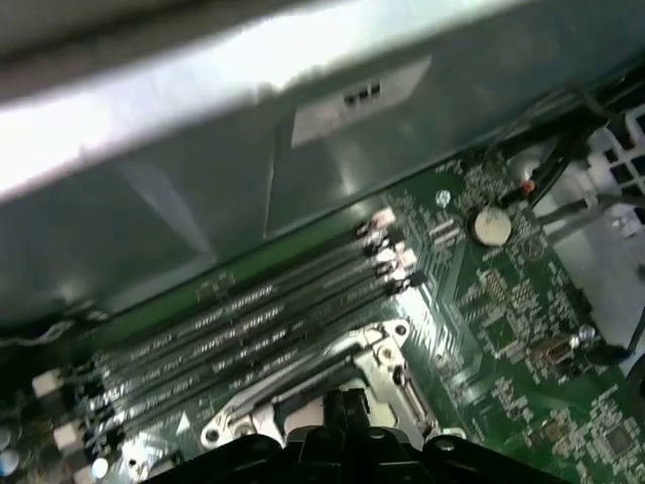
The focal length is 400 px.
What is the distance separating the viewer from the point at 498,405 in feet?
0.624

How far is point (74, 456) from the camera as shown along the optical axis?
5.67 inches

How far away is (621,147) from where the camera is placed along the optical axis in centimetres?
22.0

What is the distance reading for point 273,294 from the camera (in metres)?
0.180

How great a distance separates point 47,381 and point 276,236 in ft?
0.342

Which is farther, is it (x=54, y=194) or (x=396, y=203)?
(x=396, y=203)

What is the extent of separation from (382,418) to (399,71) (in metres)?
0.146

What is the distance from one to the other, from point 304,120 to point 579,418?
8.18 inches

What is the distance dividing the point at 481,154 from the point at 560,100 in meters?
0.048

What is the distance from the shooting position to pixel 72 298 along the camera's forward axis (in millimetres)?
131

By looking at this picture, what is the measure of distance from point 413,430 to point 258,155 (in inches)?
5.71

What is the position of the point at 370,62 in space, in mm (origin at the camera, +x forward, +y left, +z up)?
(68, -8, 32)

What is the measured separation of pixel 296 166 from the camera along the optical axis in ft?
0.343

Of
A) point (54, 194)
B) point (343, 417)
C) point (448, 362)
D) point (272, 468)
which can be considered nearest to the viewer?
point (54, 194)

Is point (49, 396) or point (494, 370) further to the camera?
point (494, 370)

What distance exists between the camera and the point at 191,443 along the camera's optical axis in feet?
0.545

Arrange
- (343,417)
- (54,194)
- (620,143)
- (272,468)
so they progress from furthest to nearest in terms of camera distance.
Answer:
(620,143) → (343,417) → (272,468) → (54,194)

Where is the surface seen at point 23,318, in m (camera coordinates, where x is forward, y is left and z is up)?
(0.125, 0.095, -0.022)

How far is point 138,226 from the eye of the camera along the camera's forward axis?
0.311 ft

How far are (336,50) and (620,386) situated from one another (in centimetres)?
22.9

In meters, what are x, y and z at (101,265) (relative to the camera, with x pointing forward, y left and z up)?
(0.111, 0.062, -0.005)

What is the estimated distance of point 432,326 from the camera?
192mm

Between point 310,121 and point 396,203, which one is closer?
point 310,121
